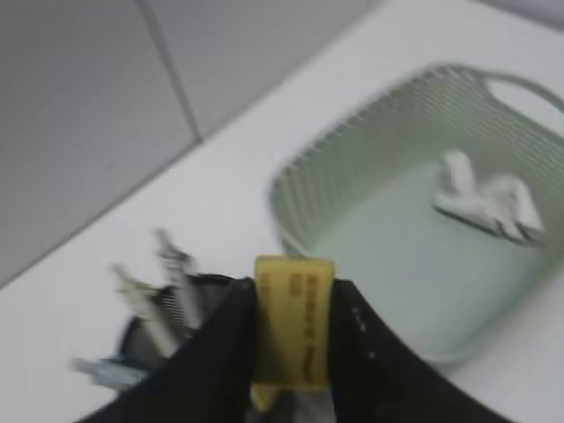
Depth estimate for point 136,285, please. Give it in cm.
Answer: About 20.9cm.
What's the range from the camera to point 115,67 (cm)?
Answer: About 31.8cm.
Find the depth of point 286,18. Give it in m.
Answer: 0.426m.
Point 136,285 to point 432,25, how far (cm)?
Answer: 46.2cm
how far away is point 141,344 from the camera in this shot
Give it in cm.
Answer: Around 20.9cm.
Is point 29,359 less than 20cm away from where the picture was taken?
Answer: No
